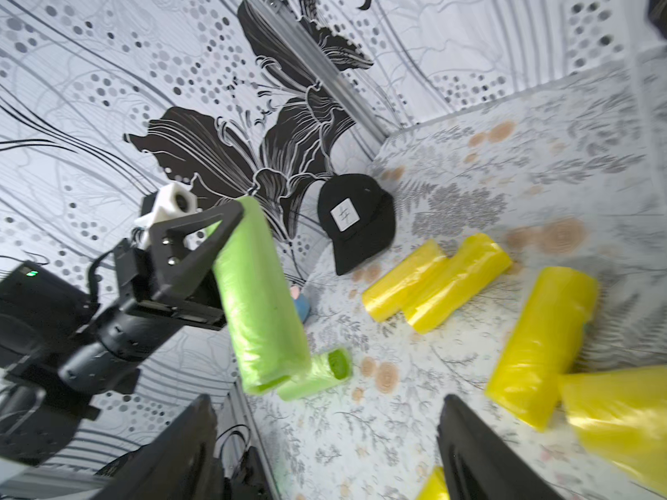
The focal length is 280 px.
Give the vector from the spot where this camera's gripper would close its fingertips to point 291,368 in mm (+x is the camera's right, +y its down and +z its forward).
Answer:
(-26, 23, 92)

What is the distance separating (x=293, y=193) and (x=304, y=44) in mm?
327

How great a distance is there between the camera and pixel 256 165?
669mm

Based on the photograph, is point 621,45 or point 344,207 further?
point 344,207

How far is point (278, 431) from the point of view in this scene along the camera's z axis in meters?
0.51

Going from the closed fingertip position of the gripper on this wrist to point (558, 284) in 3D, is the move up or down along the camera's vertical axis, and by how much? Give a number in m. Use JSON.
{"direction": "up", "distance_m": 0.021}

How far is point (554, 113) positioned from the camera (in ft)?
1.33

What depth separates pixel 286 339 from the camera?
191 millimetres

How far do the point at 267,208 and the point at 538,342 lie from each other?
0.59 m

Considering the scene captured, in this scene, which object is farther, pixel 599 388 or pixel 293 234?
pixel 293 234

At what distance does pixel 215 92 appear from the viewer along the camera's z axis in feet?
1.98

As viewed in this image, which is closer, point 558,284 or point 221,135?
point 558,284

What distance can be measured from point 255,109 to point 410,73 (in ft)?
1.16

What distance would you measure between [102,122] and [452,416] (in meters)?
0.70

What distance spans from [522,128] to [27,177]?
2.731 ft

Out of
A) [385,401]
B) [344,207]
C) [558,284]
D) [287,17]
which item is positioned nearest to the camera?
[558,284]

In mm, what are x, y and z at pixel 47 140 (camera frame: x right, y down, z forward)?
(-512, -182, 486)

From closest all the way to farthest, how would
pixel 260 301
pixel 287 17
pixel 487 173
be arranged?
pixel 260 301 < pixel 487 173 < pixel 287 17

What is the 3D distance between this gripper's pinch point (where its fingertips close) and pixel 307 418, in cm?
43.3

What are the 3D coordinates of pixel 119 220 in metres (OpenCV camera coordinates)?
(-0.433, -0.055, 0.553)

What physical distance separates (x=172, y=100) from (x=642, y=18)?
0.74m

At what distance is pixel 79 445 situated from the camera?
581mm

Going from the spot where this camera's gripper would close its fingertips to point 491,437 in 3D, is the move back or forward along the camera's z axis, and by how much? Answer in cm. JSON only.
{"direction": "back", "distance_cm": 2.1}

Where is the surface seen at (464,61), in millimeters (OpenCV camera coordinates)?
(237, -322, 517)

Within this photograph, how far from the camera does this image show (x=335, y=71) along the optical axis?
0.70 metres

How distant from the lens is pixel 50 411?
22.7cm

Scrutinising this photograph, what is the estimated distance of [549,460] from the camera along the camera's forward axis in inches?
9.43
